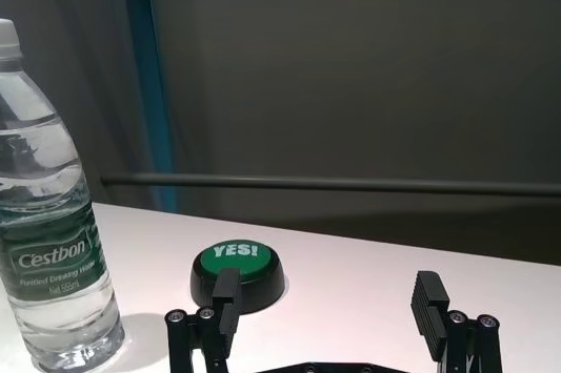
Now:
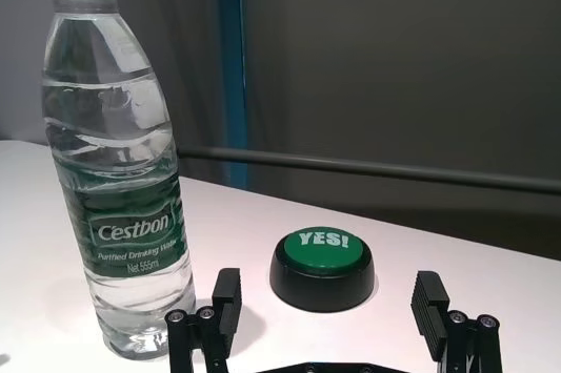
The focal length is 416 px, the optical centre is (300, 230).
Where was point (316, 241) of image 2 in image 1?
[228, 252]
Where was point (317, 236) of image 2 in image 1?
[229, 249]
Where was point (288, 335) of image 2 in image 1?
hidden
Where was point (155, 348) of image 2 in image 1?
[83, 363]
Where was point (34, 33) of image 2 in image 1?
out of view
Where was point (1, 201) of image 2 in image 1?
out of view
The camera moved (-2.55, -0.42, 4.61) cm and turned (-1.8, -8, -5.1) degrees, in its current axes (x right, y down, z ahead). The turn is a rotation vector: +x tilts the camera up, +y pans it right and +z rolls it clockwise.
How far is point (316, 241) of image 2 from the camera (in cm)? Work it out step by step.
In image 1: (228, 252)
Lens distortion: small
Corrected for the turn = (228, 252) rotated by (1.8, 8, 5.1) degrees = (286, 235)
Disparity in x = 286 - 316 = -30 px
Pixels from centre = 286 - 300 = -14 px
Depth = (focal length * move right - pixels from centre * move ahead) / disparity = (416 * (-2.55) - (-14) * 4.61) / (-30) = (-1060.8 - (-64.54)) / (-30) = -996.26 / (-30) = 33.2 cm
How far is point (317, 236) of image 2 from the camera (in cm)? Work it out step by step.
In image 1: (229, 249)
Lens distortion: small
Corrected for the turn = (229, 249) rotated by (1.8, 8, 5.1) degrees = (287, 232)
Disparity in x = 287 - 317 = -30 px
Pixels from centre = 287 - 300 = -13 px
Depth = (focal length * move right - pixels from centre * move ahead) / disparity = (416 * (-2.55) - (-13) * 4.61) / (-30) = (-1060.8 - (-59.93)) / (-30) = -1000.87 / (-30) = 33.4 cm
